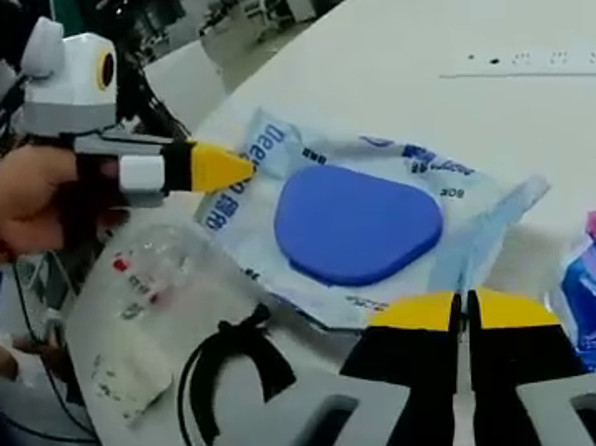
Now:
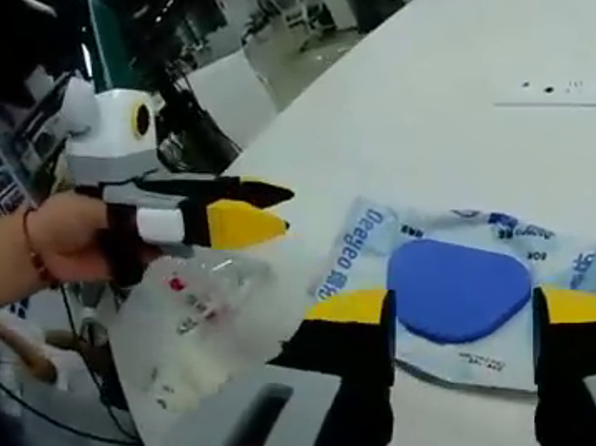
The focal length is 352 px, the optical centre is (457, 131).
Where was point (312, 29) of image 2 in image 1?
[269, 19]
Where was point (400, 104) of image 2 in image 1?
[346, 80]
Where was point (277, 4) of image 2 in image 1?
out of view
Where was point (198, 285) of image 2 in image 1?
[142, 266]
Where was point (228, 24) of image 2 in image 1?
[187, 15]
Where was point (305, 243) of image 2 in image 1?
hidden
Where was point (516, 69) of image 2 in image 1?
[465, 43]
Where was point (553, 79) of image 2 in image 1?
[500, 51]
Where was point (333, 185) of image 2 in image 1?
hidden
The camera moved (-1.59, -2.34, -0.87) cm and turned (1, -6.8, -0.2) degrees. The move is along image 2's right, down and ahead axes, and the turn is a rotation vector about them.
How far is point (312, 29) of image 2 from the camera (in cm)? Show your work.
In image 1: (269, 19)
Lens distortion: too large to triangulate
Depth by eye ≈ 430.2 cm
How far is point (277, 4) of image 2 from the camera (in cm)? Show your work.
In image 1: out of view, so can't triangulate
Depth by eye ≈ 418.3 cm
